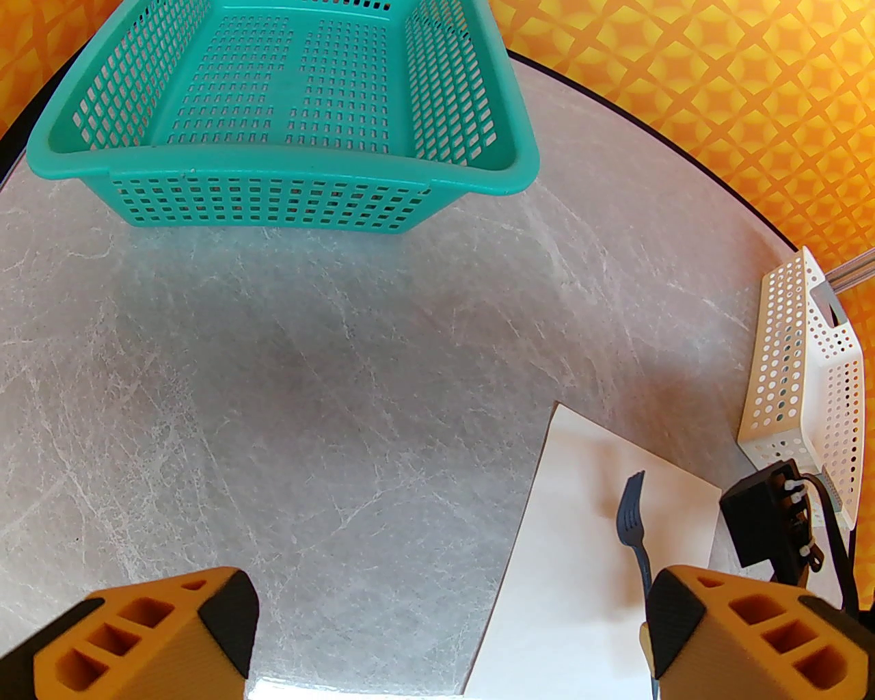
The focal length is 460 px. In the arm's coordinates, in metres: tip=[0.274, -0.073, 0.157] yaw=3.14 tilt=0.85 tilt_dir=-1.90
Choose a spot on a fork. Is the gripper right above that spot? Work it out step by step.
Fork: at (630, 528)
Where the gripper would land: (321, 537)
Gap right in the image ≈ 0.199 m
Gap up in the image ≈ -0.005 m
Image right, in the arm's axes = (cos(yaw), sin(yaw)) = (cos(3.14), sin(3.14)) = (-1.000, 0.002)
Image up, in the arm's axes = (-sin(yaw), cos(yaw)) = (-0.002, -1.000)
Move = gap right · image right + gap up · image up = 0.199 · (-1.000, 0.002) + (-0.005) · (-0.002, -1.000) = (-0.199, 0.005) m
Goal = tip + move = (0.274, -0.073) + (-0.199, 0.005) = (0.075, -0.068) m
Length of the move = √((-0.199)² + 0.005²) = 0.199 m
Lined up (within 0.02 m)? 0.199 ≥ 0.02, so no
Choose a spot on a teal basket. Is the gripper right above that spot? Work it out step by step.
Teal basket: at (353, 115)
Where the gripper would land: (321, 537)
Gap right in the image ≈ -0.002 m
Gap up in the image ≈ 0.293 m
Image right, in the arm's axes = (cos(yaw), sin(yaw)) = (cos(3.14), sin(3.14)) = (-1.000, 0.002)
Image up, in the arm's axes = (-sin(yaw), cos(yaw)) = (-0.002, -1.000)
Move = gap right · image right + gap up · image up = -0.002 · (-1.000, 0.002) + 0.293 · (-0.002, -1.000) = (0.001, -0.293) m
Goal = tip + move = (0.274, -0.073) + (0.001, -0.293) = (0.275, -0.366) m
Length of the move = √(0.001² + (-0.293)²) = 0.293 m
Lined up (within 0.02 m)? 0.293 ≥ 0.02, so no
